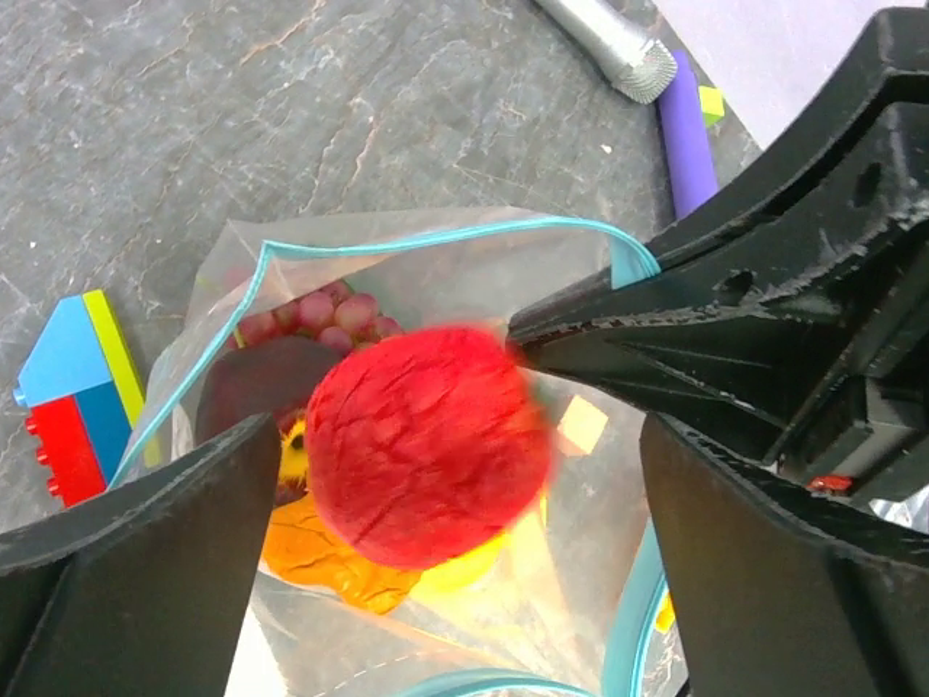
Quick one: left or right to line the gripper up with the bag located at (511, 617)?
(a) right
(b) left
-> a
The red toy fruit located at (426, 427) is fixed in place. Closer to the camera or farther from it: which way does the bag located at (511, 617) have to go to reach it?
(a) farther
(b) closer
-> b
